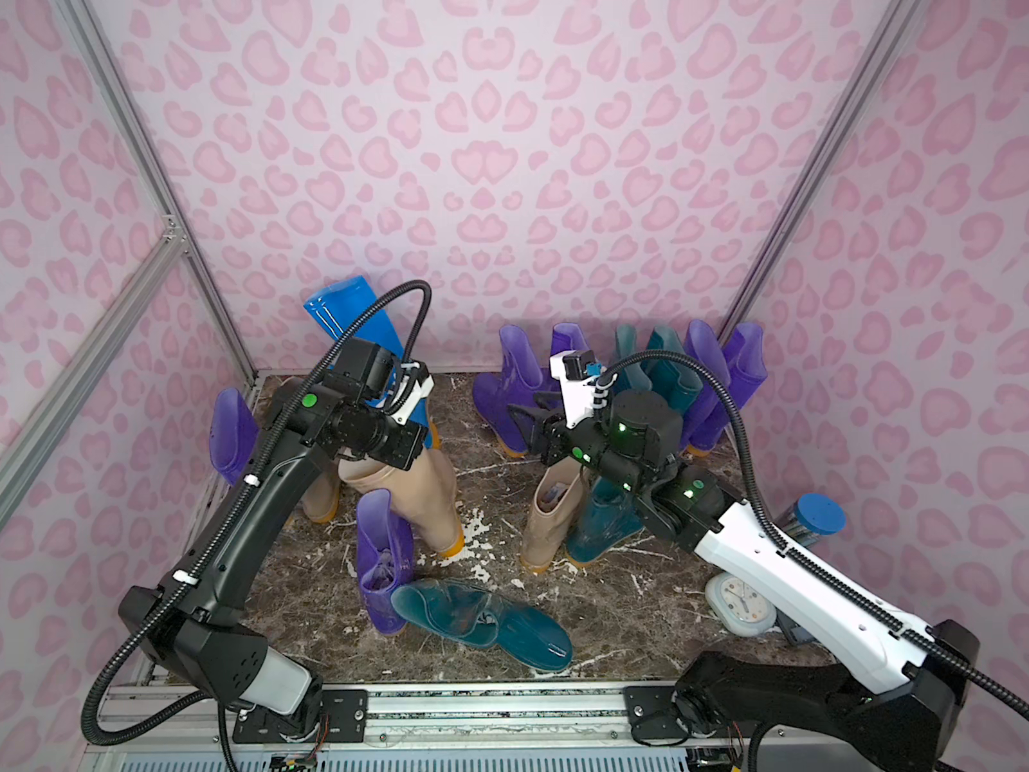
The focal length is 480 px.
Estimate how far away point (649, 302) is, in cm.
112.3
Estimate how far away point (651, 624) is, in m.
0.842
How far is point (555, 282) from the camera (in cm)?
108.5
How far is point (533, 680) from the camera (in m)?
0.792
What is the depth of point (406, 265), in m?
1.047
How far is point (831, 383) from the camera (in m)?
0.883
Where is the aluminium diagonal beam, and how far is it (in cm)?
(170, 246), 90.7 cm
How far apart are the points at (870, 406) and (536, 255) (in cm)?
65.6
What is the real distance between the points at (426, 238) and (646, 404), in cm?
65.8
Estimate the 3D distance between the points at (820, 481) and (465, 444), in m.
0.695
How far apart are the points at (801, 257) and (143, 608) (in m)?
1.184
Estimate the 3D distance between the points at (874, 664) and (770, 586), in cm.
8.8
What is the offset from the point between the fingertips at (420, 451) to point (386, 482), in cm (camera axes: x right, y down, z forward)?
-4.6, 4.2, -4.0
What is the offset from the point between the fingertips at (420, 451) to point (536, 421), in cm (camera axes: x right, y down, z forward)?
15.5, -4.9, -13.1
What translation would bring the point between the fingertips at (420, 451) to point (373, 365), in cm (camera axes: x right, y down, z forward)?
-4.2, -11.5, -17.2
